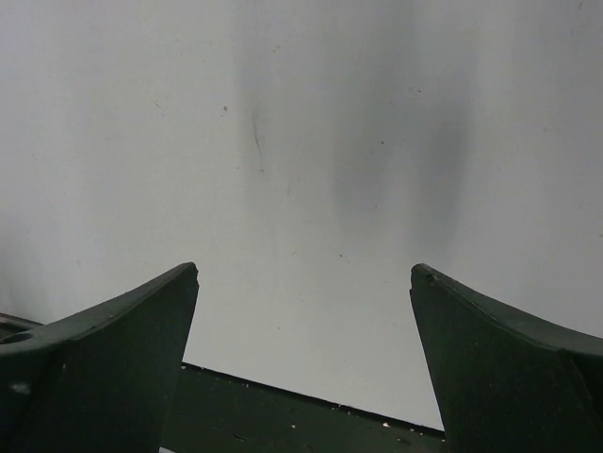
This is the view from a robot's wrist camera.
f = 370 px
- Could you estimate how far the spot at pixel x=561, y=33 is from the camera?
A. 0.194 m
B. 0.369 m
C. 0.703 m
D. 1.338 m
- A.
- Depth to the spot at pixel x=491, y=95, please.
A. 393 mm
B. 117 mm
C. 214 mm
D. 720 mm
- C.
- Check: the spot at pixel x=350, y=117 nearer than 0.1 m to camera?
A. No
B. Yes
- A.
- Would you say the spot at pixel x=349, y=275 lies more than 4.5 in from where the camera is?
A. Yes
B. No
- A.
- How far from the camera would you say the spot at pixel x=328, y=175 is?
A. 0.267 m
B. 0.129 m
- A.
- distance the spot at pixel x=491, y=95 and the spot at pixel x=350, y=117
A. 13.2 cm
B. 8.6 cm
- B.
